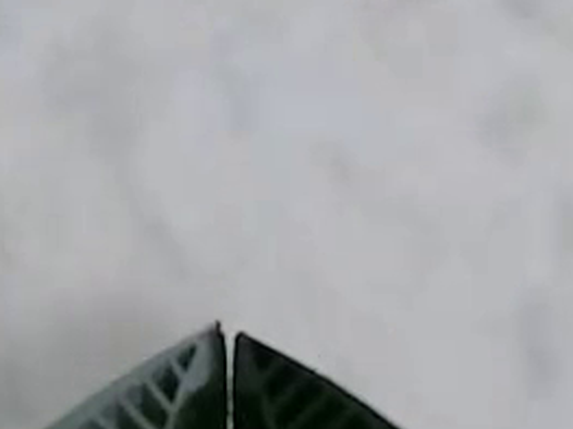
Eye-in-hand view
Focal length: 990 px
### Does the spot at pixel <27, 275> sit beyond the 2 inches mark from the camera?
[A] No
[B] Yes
B

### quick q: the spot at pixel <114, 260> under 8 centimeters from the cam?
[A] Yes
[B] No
B

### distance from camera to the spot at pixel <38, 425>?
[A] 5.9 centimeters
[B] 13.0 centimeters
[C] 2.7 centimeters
B

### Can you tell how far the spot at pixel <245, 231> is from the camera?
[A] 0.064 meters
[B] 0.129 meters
B

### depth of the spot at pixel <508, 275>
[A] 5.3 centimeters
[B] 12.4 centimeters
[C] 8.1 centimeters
B

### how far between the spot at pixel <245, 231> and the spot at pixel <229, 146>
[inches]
0.4 inches

